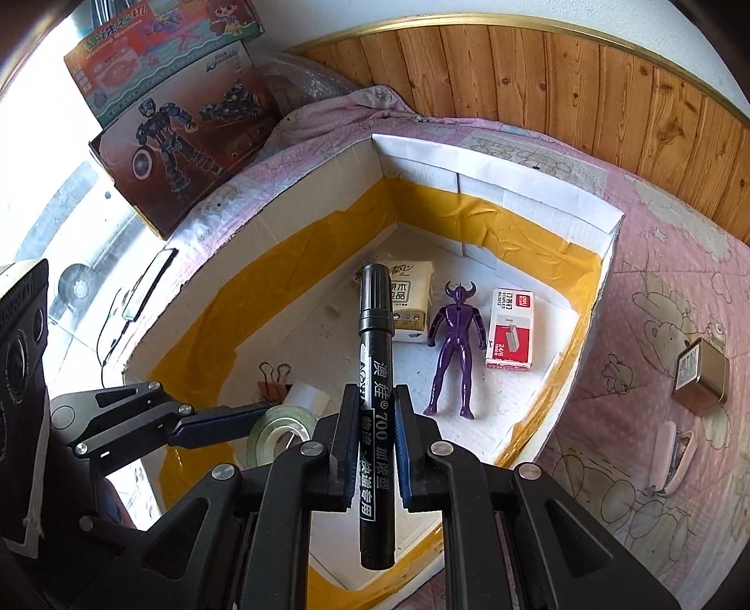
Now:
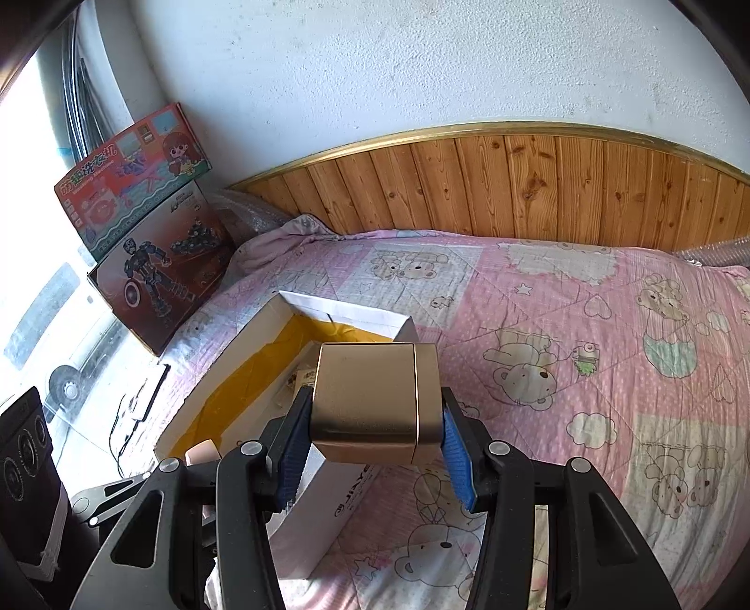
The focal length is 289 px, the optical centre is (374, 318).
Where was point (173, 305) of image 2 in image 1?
[193, 178]
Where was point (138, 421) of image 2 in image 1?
[129, 321]
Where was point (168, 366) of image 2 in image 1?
[175, 251]
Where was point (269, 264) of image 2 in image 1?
[325, 135]
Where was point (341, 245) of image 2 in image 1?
[423, 126]
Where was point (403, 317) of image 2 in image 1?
[614, 207]
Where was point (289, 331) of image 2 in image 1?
[371, 200]
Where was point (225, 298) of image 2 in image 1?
[262, 169]
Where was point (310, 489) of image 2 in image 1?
hidden
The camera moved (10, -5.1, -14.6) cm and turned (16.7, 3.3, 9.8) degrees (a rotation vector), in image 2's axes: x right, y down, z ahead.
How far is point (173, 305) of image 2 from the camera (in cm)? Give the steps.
Same point in image 1: (193, 178)
Lens distortion: too large to triangulate
Depth by eye ≈ 70.4 cm
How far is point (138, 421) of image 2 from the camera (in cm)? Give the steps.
Same point in image 1: (129, 321)
Lens distortion: too large to triangulate
Depth by eye ≈ 50.0 cm
